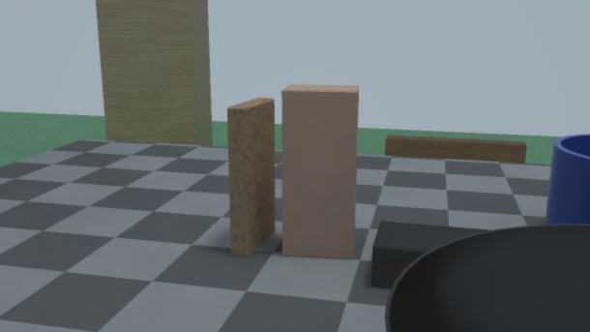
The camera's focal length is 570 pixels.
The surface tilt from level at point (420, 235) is 0°.
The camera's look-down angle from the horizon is 14°.
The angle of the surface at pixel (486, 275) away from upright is 30°.
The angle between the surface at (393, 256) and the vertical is 0°.
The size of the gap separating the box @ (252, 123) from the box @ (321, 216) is 1 centimetre.
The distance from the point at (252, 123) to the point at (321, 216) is 6 centimetres.
